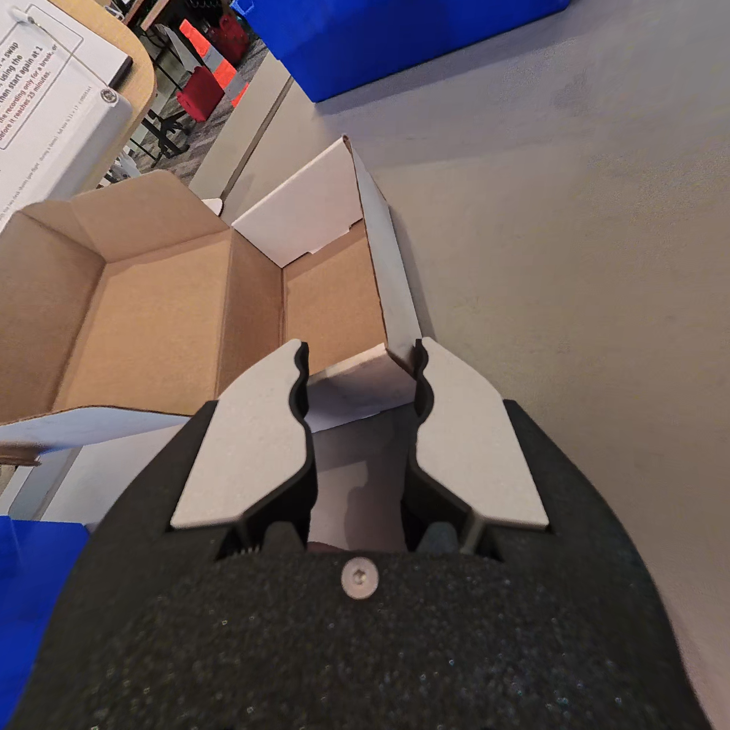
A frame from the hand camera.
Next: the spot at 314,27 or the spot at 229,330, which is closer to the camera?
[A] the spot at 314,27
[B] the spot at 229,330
B
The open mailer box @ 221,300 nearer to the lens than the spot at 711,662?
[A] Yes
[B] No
B
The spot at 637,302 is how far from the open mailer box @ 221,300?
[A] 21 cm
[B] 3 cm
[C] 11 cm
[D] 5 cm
A
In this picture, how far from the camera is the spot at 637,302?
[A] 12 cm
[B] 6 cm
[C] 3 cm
A
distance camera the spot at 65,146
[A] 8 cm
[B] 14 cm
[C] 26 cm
C
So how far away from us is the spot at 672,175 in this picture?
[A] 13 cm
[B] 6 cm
A
